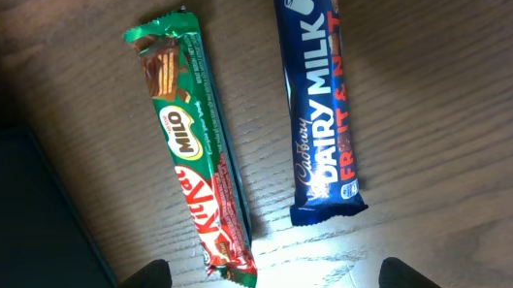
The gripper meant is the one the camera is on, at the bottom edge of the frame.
How far off is the green-and-red KitKat Milo bar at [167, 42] from the fingertips in each gripper direction (millimetres)? No need to be exact. Answer in a sentence.
Answer:
Move 47 millimeters to the left, 64 millimeters up and 80 millimeters forward.
